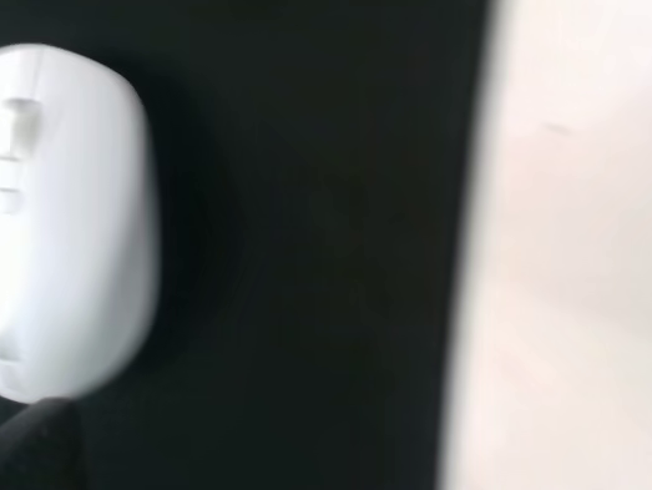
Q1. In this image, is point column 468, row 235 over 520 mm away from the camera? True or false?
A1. False

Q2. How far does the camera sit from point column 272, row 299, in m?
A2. Approximately 0.258 m

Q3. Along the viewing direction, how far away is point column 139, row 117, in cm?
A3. Approximately 23.6 cm

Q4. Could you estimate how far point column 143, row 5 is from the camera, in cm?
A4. Approximately 24.0 cm

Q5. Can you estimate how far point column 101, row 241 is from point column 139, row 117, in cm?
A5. Approximately 4.0 cm

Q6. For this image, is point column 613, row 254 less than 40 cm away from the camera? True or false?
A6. True

